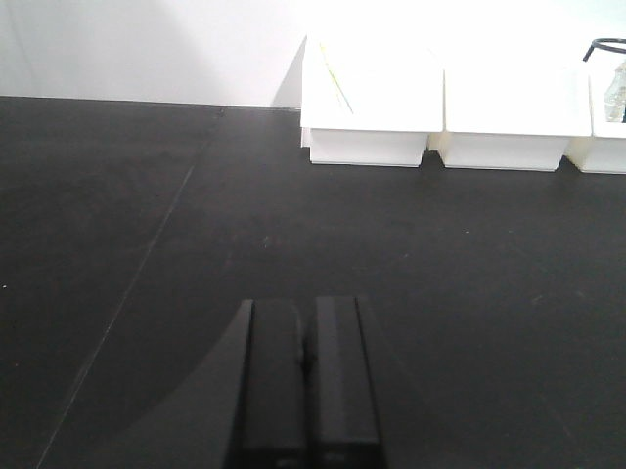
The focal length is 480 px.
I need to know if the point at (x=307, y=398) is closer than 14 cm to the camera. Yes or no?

yes

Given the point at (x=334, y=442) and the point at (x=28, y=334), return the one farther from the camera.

the point at (x=28, y=334)

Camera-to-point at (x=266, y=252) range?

41.1 cm

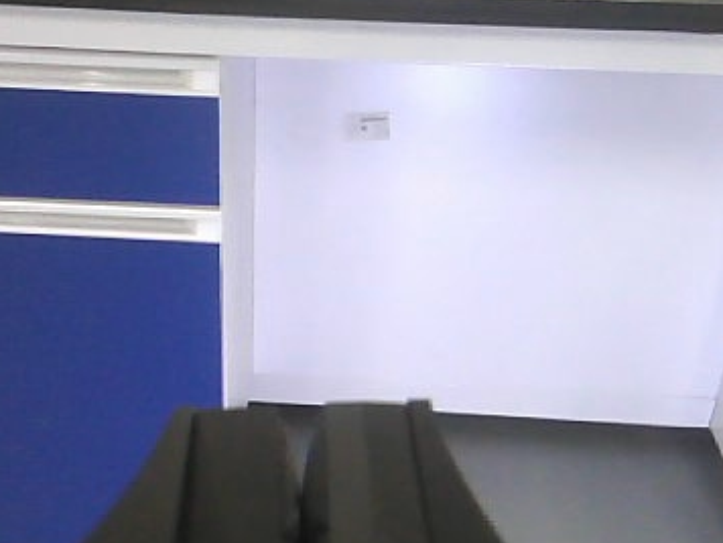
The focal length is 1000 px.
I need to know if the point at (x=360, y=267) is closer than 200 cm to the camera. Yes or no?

yes

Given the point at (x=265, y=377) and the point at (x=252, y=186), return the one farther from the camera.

the point at (x=265, y=377)

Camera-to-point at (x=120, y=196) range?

90.3 cm

